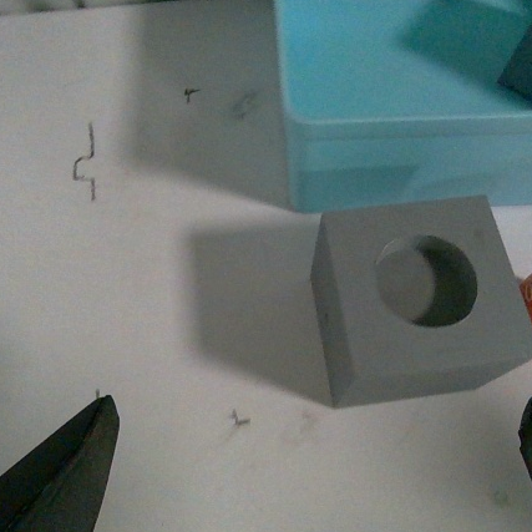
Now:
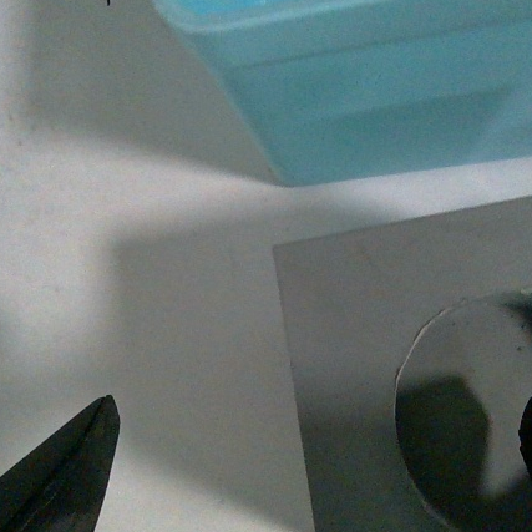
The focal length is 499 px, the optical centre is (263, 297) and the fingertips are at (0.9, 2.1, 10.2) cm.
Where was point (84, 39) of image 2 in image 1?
[171, 119]
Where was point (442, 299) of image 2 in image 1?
[393, 234]
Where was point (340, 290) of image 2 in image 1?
[352, 228]
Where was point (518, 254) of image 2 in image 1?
[421, 221]
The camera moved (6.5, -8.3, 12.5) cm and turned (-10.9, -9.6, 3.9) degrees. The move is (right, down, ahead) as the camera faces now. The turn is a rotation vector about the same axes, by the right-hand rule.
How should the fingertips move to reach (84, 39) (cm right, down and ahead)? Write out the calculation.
Match in image 1: (171, 119)
Lens distortion: small
Without the rotation = (171, 119) rotated by (10.9, 9.6, -3.9) degrees = (235, 12)
Shift in x = 235 − 84 = 151 px
Pixels from centre = 235 − 263 = -28 px
Depth = (focal length × move right − pixels from centre × move ahead) ÷ shift = (499 × 6.5 − (-28) × 12.5) ÷ 151 = (3243.5 − (-350)) ÷ 151 = 3593.5 ÷ 151 = 23.8 cm
Right of the camera ≈ -8.7 cm
Down from the camera ≈ -12.5 cm
From the fingertips = (right, down, depth) − fingertips = (-8.7, -12.5, 23.8) − (0.9, 2.1, 10.2) = (-9.6, -14.6, 13.6) cm
Between the fingers? no
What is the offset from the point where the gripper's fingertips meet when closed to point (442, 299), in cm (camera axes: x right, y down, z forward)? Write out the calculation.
Match in image 1: (393, 234)
Lens distortion: small
Without the rotation = (393, 234) rotated by (10.9, 9.6, -3.9) degrees = (487, 114)
Shift in y = 114 − 299 = -185 px
Pixels from centre = 114 − 297 = -183 px
Depth = (focal length × move down − pixels from centre × move ahead) ÷ shift = (499 × (-8.3) − (-183) × 12.5) ÷ (-185) = (-4141.7 − (-2287.5)) ÷ (-185) = -1854.2 ÷ (-185) = 10.0 cm
Right of the camera = (x − centre x) × depth ÷ focal length = (442 − 263) × 10.0 ÷ 499 = 3.6 cm
Down from the camera = (y − centre y) × depth ÷ focal length = (299 − 297) × 10.0 ÷ 499 = 0.0 cm
From the fingertips = (right, down, depth) − fingertips = (3.6, 0.0, 10.0) − (0.9, 2.1, 10.2) = (2.7, -2.1, -0.2) cm
Between the fingers? no
